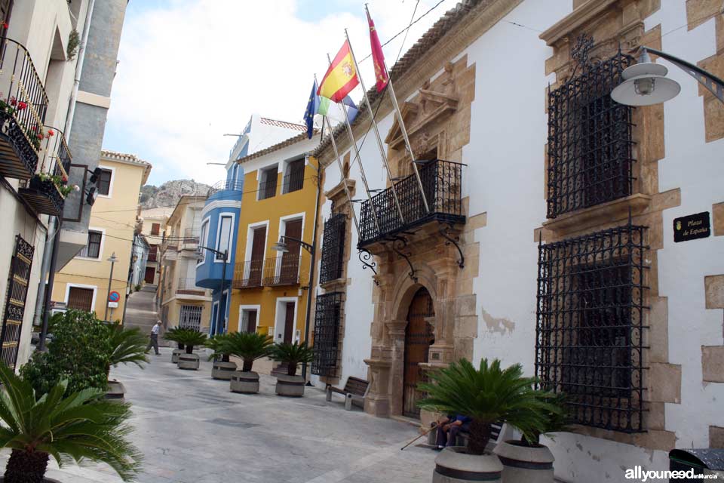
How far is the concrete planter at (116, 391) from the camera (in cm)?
808.2
